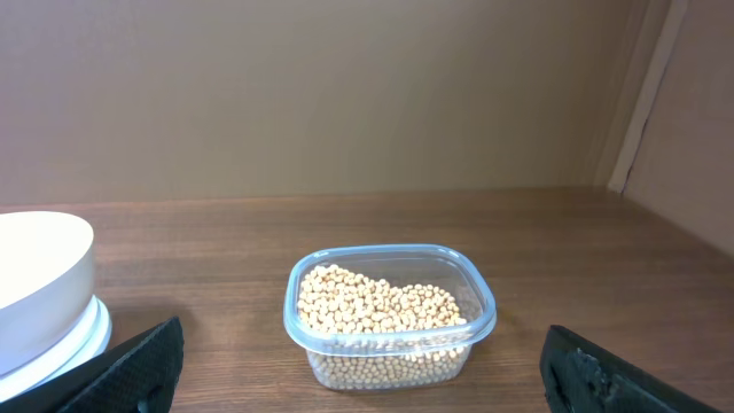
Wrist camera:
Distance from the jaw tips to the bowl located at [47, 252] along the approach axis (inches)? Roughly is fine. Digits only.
8
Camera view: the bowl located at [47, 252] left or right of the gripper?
left
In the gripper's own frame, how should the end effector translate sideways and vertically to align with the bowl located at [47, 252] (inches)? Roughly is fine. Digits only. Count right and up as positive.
(-11, -4)
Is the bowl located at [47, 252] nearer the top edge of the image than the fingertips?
yes
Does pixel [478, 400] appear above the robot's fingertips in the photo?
no
